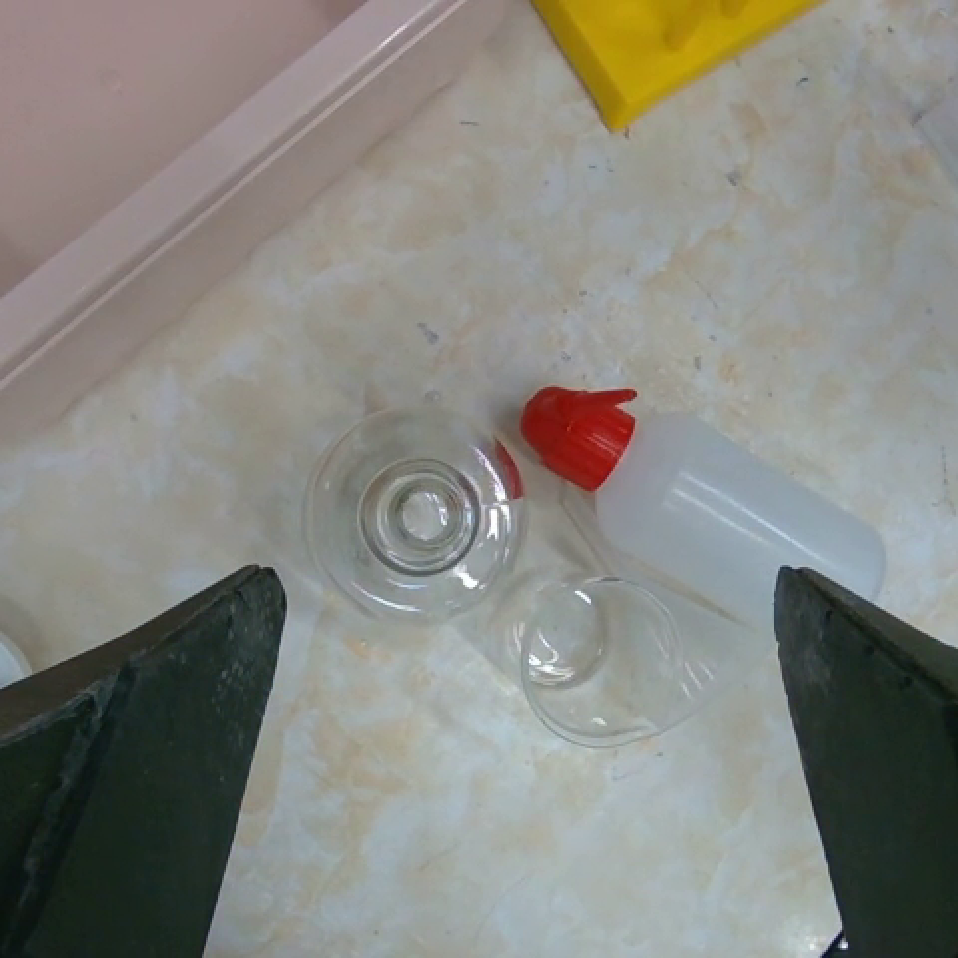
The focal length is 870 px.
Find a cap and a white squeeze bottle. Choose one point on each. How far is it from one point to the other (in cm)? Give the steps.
Cap: at (577, 430), depth ≈ 31.9 cm
White squeeze bottle: at (707, 513), depth ≈ 32.3 cm
Difference in the image plane ≈ 5.8 cm
Depth difference = 32.3 − 31.9 = 0.4 cm
Total distance = √(difference in the image plane² + depth difference²) = √(5.8² + 0.4²) = 5.8 cm
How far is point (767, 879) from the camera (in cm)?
37.3
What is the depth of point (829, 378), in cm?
38.7
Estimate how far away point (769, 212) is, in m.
0.38
